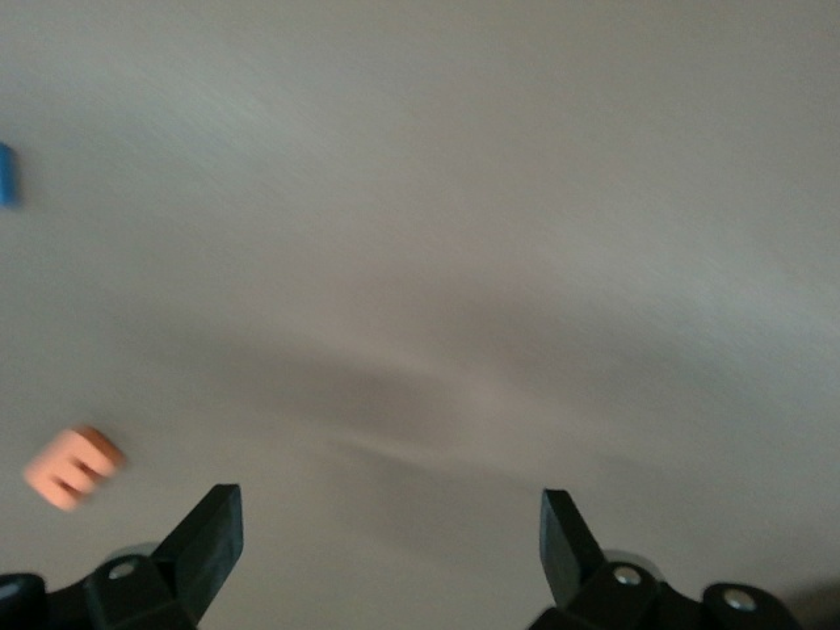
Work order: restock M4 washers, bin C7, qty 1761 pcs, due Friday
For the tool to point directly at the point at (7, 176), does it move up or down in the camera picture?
Up.
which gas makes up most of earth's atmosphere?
Nitrogen
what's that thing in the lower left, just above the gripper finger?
It's an orange piece shaped like a letter E.
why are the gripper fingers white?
They're black, not white.
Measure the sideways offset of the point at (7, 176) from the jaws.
149 mm to the left.
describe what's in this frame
A blurry view of a plain greyish surface with an orange E-shaped piece, a bit of something blue at the edge, and two dark gripper fingers at the bottom.
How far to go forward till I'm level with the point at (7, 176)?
38 mm.
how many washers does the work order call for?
It calls for 1761 pcs.
